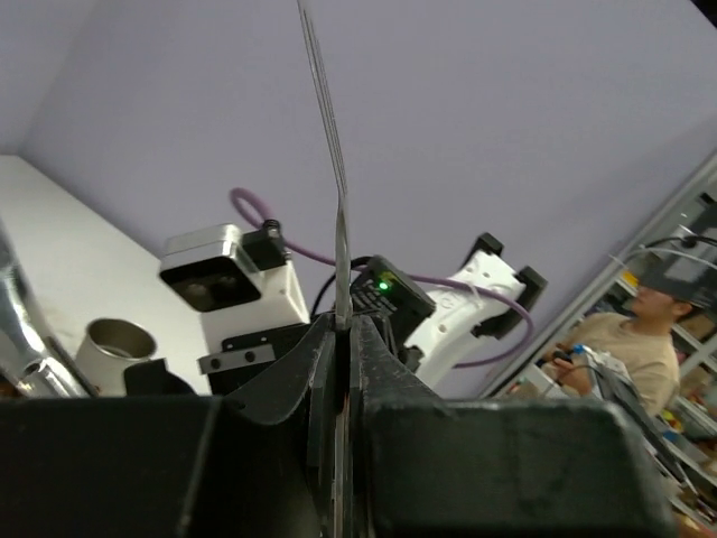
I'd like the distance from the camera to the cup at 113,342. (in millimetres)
511
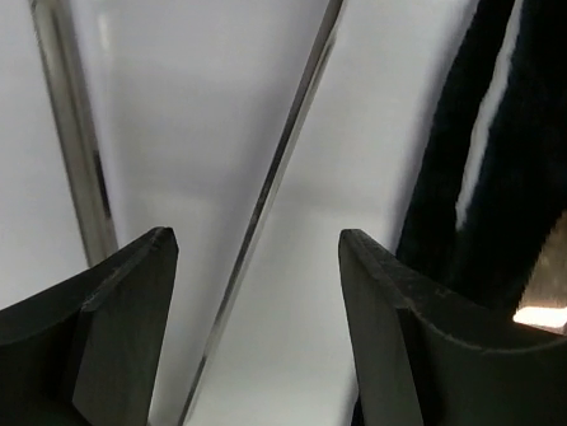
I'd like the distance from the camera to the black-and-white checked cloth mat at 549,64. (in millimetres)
144
